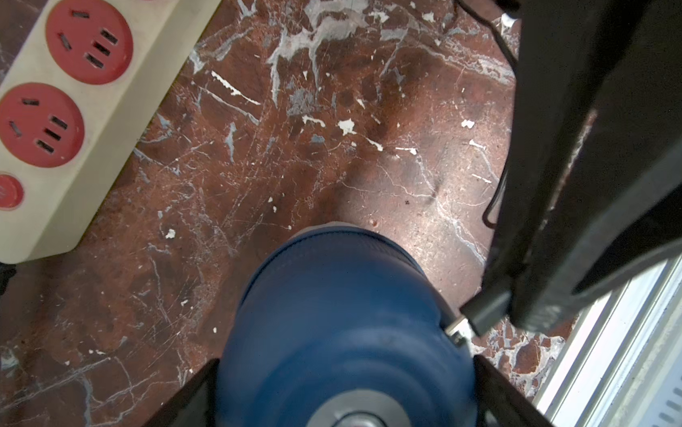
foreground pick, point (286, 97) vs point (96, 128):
point (96, 128)
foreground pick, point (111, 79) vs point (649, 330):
point (111, 79)
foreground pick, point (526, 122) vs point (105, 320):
point (526, 122)
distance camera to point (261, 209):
17.4 cm
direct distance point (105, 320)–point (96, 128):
11.2 cm
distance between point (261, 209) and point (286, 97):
6.7 cm
